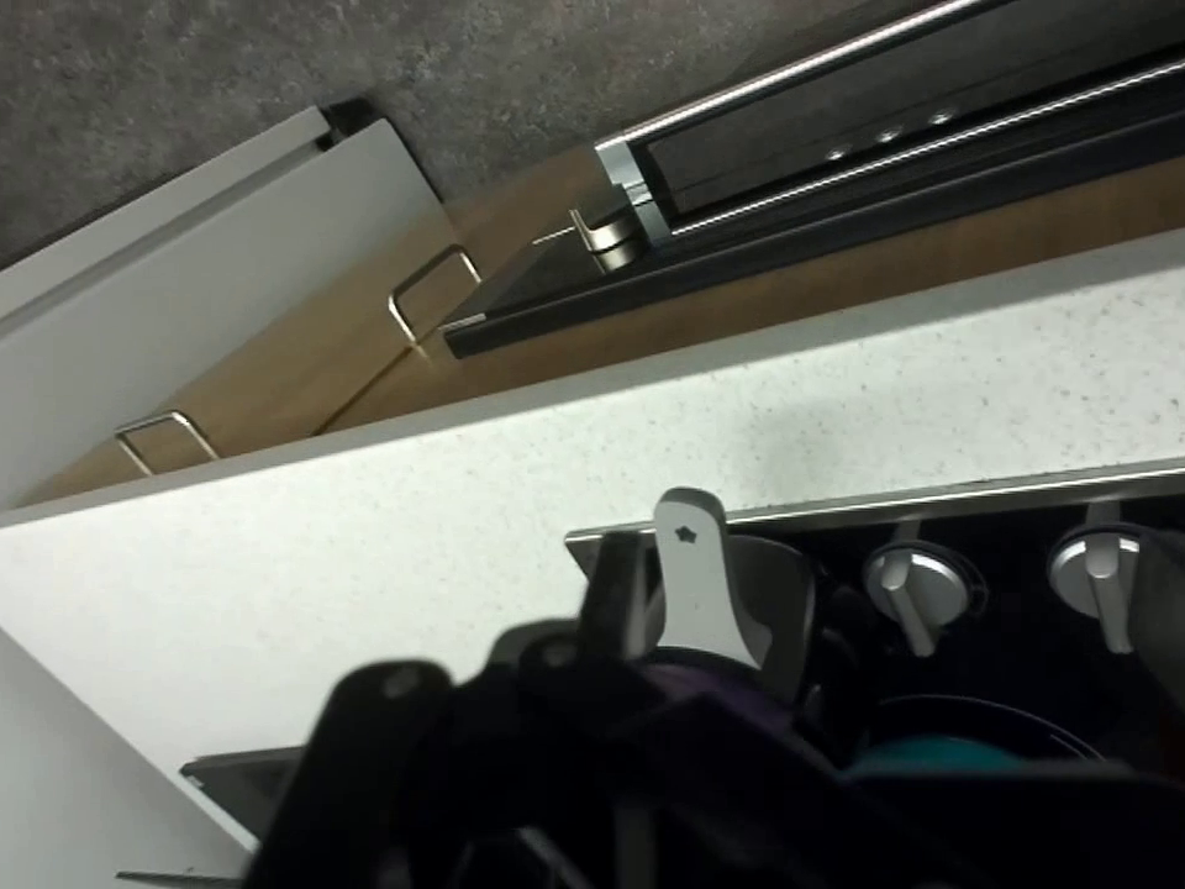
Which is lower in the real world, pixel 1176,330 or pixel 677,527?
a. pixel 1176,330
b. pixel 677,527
a
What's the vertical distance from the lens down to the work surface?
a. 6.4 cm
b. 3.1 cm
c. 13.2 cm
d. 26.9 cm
d
